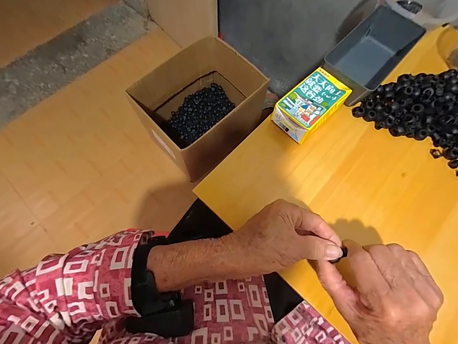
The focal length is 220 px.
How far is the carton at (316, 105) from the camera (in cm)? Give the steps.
Edge pixels: (281, 129), (336, 78)
Physical size ≈ 11.6 cm
Size in the image = √((336 − 281)² + (129 − 78)²) = 75 px
Depth = focal length × physical size ÷ size in the image = 220 × 11.6 ÷ 75 = 34.0 cm
